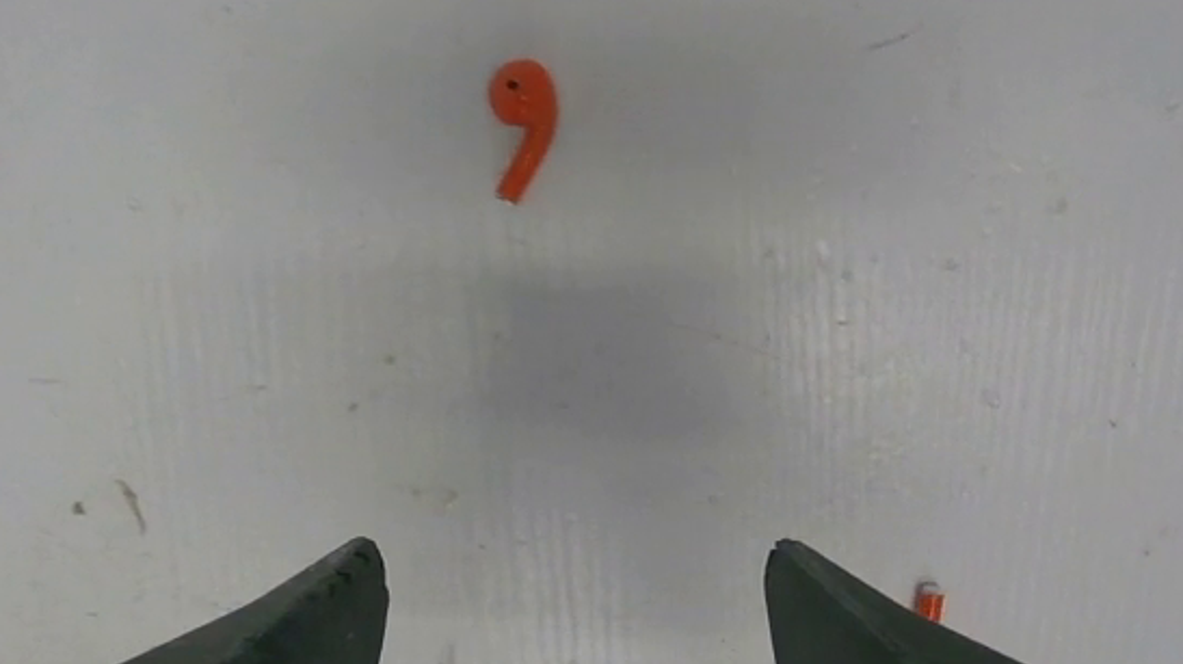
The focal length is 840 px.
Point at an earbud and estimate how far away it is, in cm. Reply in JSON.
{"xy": [522, 85], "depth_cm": 19.9}
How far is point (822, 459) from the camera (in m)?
0.220
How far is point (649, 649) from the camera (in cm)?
23.4
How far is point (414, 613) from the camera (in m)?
0.236
